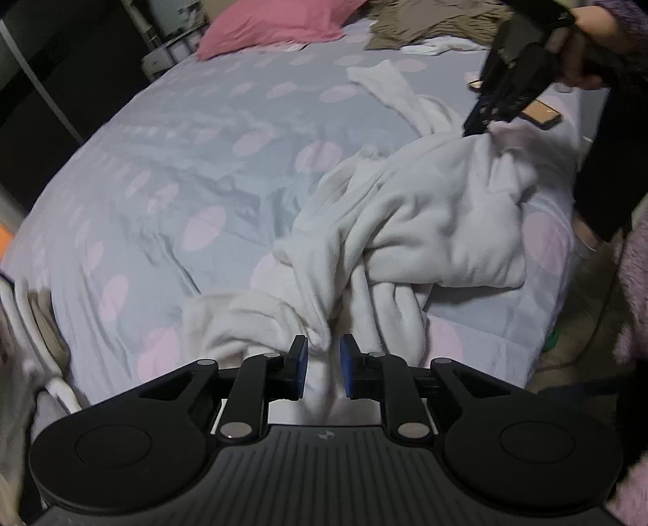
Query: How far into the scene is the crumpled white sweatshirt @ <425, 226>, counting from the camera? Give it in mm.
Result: 206 mm
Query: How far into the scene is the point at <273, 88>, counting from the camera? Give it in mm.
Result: 560 mm
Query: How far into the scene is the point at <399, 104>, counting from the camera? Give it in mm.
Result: 391 mm
